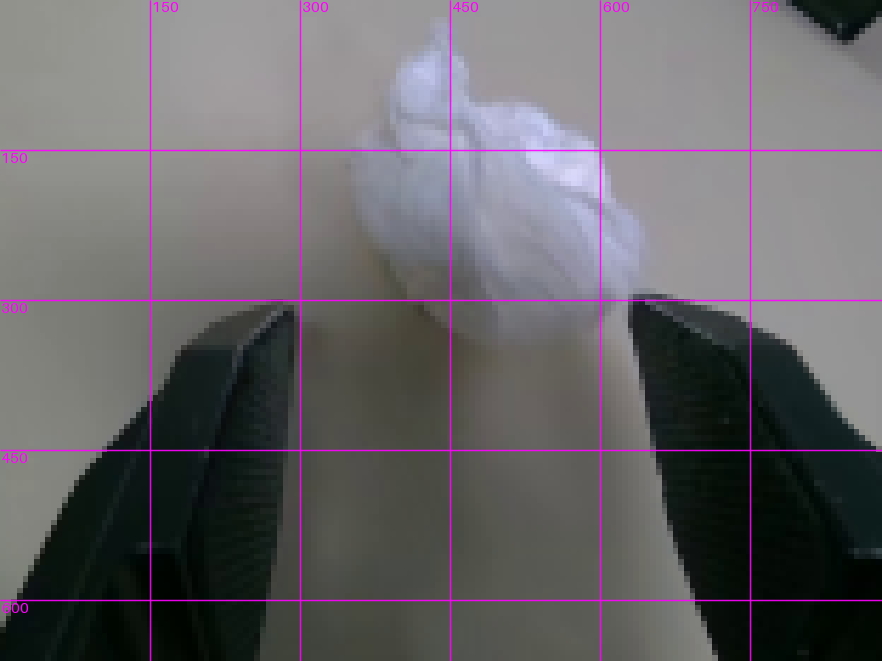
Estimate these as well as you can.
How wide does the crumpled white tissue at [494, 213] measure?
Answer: 43 mm
